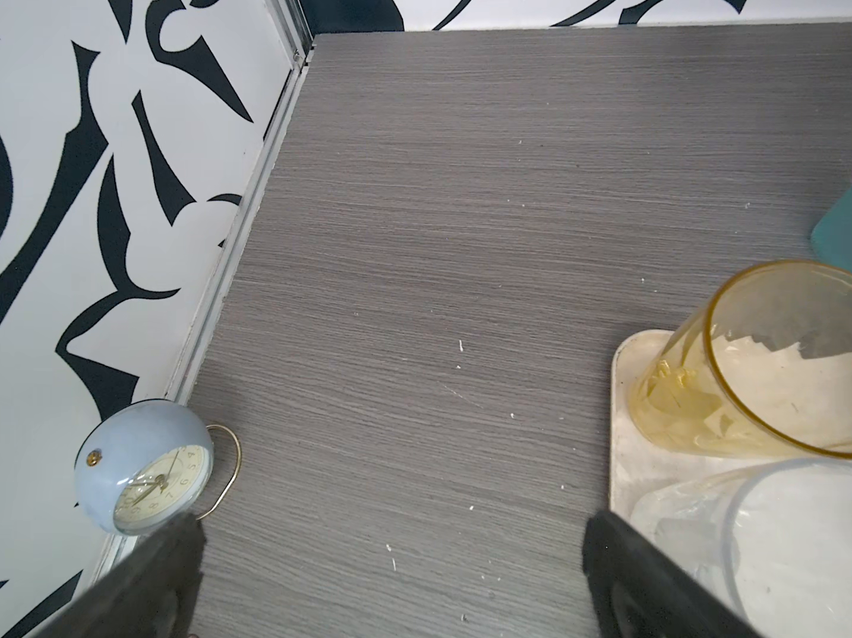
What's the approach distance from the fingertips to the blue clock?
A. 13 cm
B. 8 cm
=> A. 13 cm
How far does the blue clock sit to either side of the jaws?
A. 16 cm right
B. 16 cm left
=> B. 16 cm left
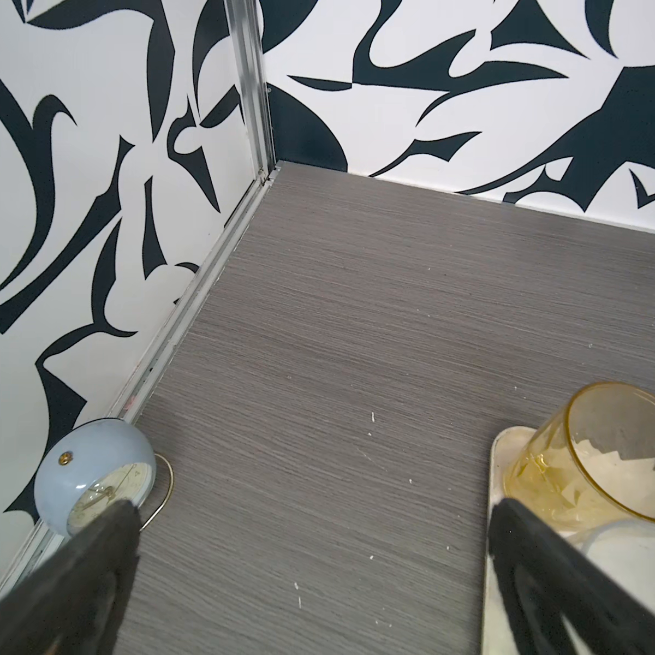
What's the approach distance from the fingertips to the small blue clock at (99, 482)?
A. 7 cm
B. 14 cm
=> B. 14 cm
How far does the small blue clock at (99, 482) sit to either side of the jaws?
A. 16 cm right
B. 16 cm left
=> B. 16 cm left
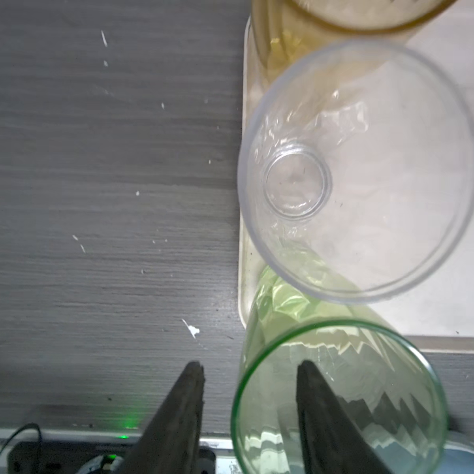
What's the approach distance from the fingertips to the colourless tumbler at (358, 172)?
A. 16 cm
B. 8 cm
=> A. 16 cm
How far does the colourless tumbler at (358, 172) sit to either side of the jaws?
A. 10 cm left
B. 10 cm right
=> B. 10 cm right
